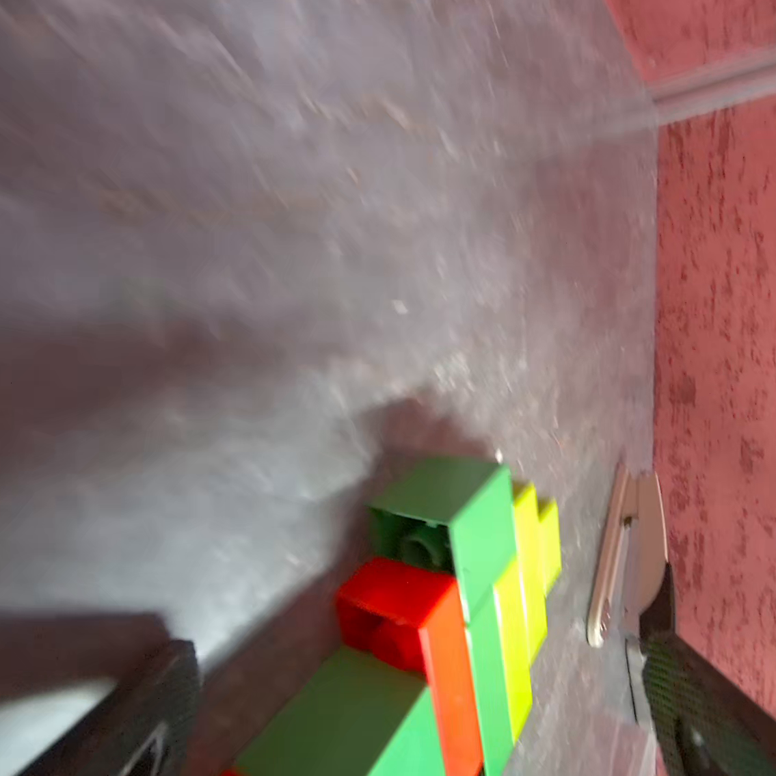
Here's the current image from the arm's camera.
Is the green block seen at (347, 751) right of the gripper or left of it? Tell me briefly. To reach the green block seen at (347, 751), the hand has to go left.
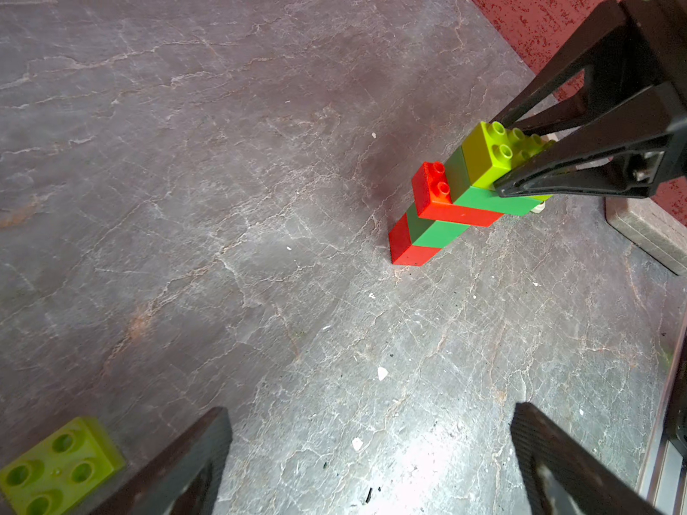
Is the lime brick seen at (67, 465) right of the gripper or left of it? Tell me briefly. To reach the lime brick seen at (67, 465), the hand has to go left.
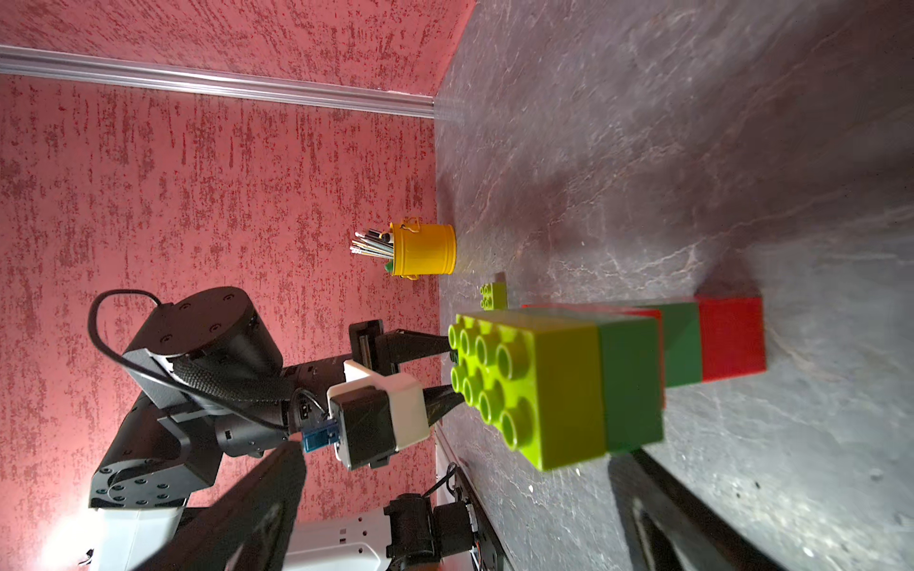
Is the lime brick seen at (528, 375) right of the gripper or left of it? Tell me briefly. To reach the lime brick seen at (528, 375), the hand has to go right.
